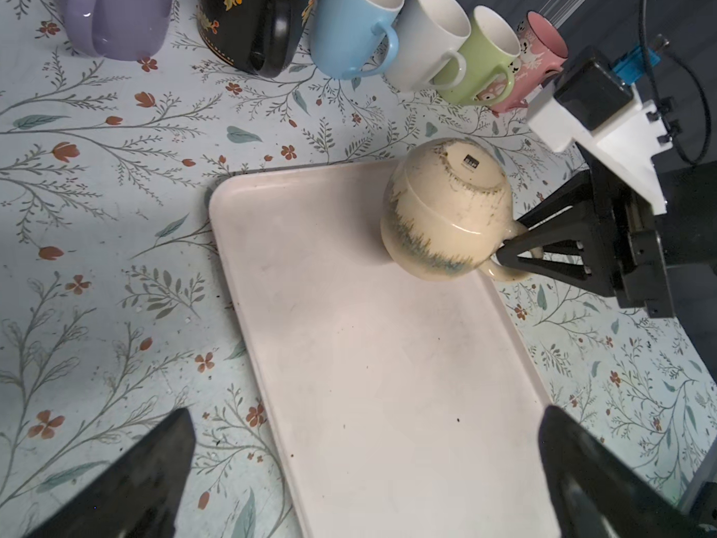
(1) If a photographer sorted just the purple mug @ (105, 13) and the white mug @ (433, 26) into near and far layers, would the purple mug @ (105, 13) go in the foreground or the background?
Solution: the foreground
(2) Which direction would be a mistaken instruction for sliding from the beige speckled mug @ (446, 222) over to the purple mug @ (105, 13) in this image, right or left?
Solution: right
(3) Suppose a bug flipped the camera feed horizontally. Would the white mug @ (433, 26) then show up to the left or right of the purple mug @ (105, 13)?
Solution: left
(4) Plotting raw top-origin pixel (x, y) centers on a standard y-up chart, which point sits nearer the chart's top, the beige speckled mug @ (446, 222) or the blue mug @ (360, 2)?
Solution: the beige speckled mug
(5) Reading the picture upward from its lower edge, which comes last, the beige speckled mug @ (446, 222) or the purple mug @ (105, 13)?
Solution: the purple mug
